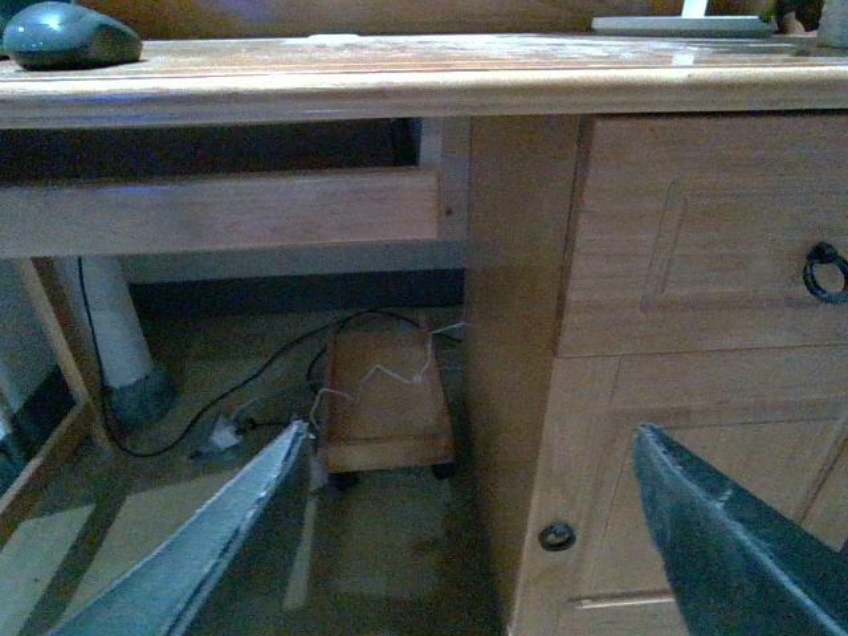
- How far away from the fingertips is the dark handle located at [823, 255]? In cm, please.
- 43.7 centimeters
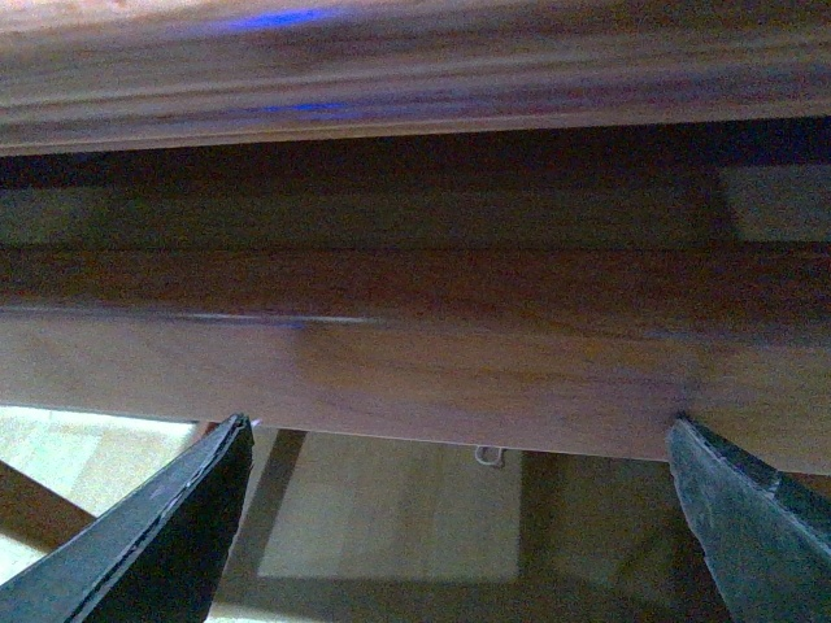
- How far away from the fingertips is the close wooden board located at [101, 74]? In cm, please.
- 8.3 centimeters
